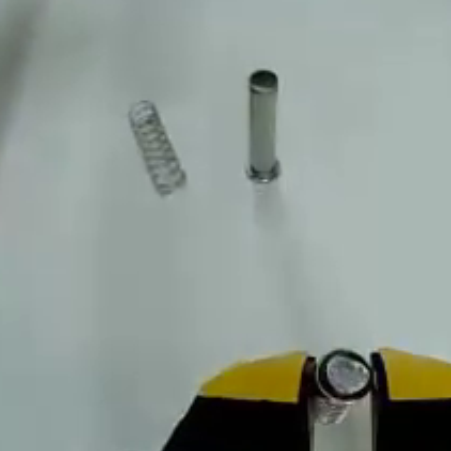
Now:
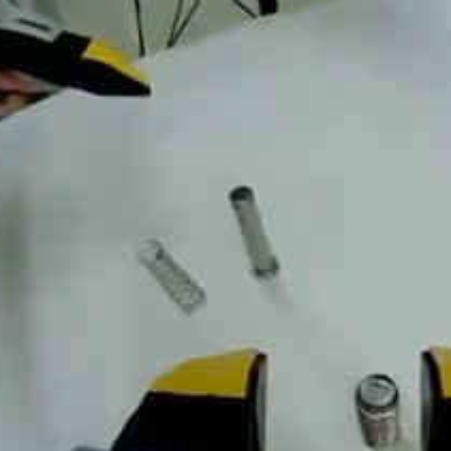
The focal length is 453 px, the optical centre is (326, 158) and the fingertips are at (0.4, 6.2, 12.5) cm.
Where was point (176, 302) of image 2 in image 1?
[152, 177]
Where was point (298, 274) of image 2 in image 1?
[298, 188]
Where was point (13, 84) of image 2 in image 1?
out of view
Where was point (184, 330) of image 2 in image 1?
[155, 213]
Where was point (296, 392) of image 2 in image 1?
[254, 326]
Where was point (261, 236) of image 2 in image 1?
[270, 133]
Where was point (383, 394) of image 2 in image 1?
[354, 379]
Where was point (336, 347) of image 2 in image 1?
[315, 283]
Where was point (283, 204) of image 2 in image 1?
[306, 104]
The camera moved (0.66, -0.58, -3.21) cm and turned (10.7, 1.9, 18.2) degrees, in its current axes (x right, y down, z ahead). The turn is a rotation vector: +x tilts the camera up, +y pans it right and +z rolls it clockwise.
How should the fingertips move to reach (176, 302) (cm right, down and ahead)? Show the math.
Same point in image 1: (152, 177)
Lens distortion: too large to triangulate
Estimated depth ≈ 23.5 cm
Right of the camera ≈ -8.4 cm
Down from the camera ≈ 8.1 cm
Offset = (right, down, depth) - fingertips = (-8.4, 8.1, 23.5) - (0.4, 6.2, 12.5) = (-8.8, 1.9, 11.0) cm
If I closed now, would that point be between the fingertips? no
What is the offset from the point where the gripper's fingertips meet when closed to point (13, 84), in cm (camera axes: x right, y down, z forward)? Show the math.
Same point in image 1: out of view, so can't triangulate
Estimated depth ≈ 24.0 cm
Right of the camera ≈ -20.3 cm
Down from the camera ≈ -4.8 cm
Offset = (right, down, depth) - fingertips = (-20.3, -4.8, 24.0) - (0.4, 6.2, 12.5) = (-20.7, -11.0, 11.5) cm
If I closed now, would that point be between the fingertips? no
